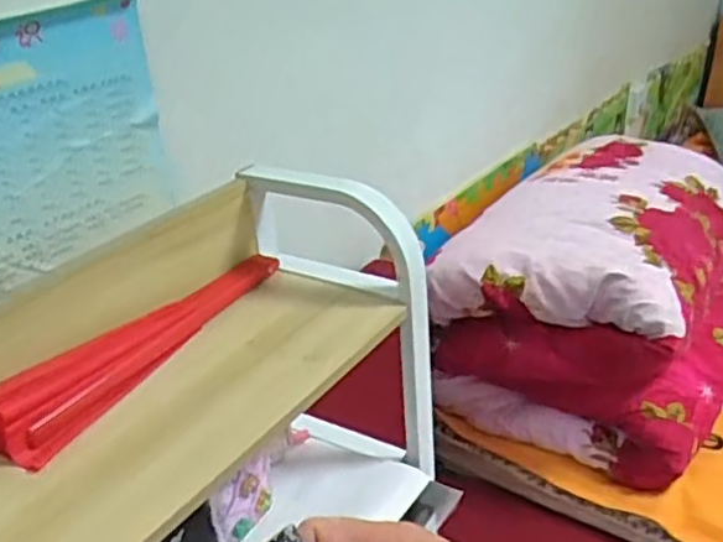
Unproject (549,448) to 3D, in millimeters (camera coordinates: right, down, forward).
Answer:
(326, 309, 1375)

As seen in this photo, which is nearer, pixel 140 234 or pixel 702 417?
pixel 140 234

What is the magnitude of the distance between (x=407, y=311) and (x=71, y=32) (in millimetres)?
435

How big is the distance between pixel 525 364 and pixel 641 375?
0.609ft

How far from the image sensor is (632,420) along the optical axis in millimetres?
1243

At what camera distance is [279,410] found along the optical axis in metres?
0.632

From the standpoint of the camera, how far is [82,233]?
0.859 meters

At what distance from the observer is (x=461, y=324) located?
4.492 ft

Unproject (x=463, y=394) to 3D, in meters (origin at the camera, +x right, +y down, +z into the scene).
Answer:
(0.189, 0.228, 1.462)

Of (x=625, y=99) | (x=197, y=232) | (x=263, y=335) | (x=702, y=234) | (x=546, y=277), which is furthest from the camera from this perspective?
(x=625, y=99)

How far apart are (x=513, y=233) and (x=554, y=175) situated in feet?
0.913

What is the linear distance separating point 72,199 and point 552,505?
94.8cm

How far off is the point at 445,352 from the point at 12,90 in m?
0.880

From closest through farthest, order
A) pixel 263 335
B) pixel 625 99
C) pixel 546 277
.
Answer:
pixel 263 335 < pixel 546 277 < pixel 625 99

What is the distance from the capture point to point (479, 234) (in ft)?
4.549

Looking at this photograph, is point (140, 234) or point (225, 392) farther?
point (140, 234)

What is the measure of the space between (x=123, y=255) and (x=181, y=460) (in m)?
0.247

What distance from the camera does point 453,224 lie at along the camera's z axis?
1627mm

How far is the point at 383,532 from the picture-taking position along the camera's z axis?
34.7cm

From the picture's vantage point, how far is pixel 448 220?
1.612 m

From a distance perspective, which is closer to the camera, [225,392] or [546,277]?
[225,392]

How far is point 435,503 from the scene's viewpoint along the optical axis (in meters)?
0.818

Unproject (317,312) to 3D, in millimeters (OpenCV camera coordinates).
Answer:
(-43, 40, 772)
